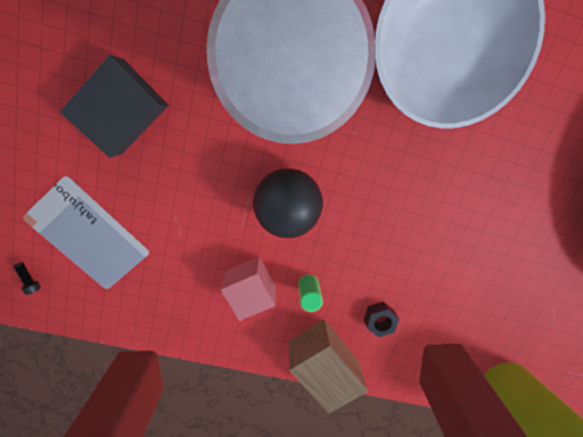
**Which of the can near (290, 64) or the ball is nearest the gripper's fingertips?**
The can.

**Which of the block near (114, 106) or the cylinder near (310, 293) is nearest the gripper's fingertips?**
The cylinder.

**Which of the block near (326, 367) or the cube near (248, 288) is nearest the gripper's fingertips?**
The cube.

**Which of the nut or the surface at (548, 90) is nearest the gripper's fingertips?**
The nut.

